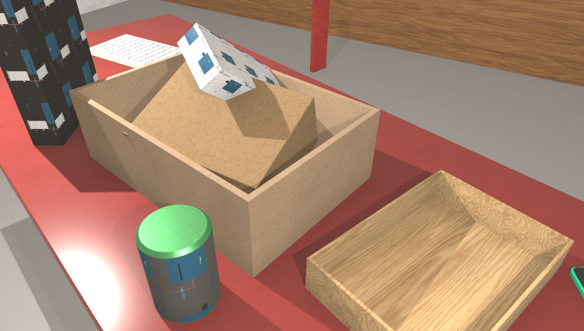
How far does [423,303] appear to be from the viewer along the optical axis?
47.3 cm

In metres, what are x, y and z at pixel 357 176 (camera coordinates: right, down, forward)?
(0.097, 0.017, 0.625)

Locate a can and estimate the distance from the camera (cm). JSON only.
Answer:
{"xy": [180, 262], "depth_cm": 39.6}

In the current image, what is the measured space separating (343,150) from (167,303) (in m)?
0.280

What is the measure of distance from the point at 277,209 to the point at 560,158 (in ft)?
7.075

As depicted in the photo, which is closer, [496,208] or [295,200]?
[295,200]

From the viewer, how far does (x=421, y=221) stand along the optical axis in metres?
0.581

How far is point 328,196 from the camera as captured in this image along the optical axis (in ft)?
1.886

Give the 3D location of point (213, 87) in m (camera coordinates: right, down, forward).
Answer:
(-0.101, -0.099, 0.538)

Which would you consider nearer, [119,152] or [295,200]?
[295,200]

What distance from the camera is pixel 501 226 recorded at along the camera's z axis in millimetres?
551

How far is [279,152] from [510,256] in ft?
1.044

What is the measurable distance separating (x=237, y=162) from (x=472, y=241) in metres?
0.320

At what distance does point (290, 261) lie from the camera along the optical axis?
0.525 m

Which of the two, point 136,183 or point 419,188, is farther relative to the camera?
point 136,183

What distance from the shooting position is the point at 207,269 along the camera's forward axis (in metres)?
0.427

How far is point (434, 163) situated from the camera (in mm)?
694

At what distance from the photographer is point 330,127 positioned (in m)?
0.660

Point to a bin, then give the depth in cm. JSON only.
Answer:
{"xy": [436, 263], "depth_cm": 52.1}

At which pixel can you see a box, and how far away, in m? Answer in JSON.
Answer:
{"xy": [221, 64], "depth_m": 0.528}
